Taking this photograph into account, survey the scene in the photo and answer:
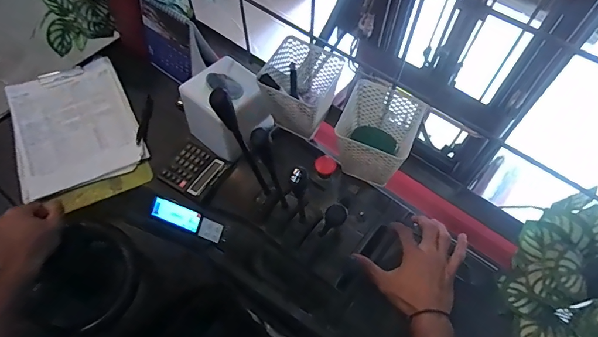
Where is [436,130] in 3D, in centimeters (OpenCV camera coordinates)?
(73.7, -20.1, 206.5)

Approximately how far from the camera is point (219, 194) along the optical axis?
729 millimetres

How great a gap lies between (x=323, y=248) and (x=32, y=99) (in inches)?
28.19

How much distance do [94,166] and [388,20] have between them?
137.5 cm

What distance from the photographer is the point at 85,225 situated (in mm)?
697

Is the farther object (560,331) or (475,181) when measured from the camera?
(475,181)

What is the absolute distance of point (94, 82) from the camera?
0.89 meters

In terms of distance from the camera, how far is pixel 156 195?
2.514ft

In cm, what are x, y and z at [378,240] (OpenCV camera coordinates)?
(13.7, 12.3, 65.9)

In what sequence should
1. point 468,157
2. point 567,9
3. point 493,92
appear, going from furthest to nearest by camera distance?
point 468,157 → point 493,92 → point 567,9

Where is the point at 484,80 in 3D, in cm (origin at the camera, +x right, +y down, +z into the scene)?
(76.6, -36.4, 158.2)

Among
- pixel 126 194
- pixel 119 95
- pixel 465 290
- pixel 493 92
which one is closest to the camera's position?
pixel 465 290

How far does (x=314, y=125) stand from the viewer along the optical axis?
0.72 meters

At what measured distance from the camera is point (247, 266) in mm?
672

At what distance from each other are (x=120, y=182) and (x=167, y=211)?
0.353 feet

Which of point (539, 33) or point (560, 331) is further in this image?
point (539, 33)

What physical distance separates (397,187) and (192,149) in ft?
1.48

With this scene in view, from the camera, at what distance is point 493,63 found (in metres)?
1.52

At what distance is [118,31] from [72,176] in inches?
15.06

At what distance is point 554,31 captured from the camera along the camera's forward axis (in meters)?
1.27

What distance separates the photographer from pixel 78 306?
0.64 metres

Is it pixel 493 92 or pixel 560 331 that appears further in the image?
pixel 493 92

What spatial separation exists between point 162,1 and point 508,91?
4.329ft
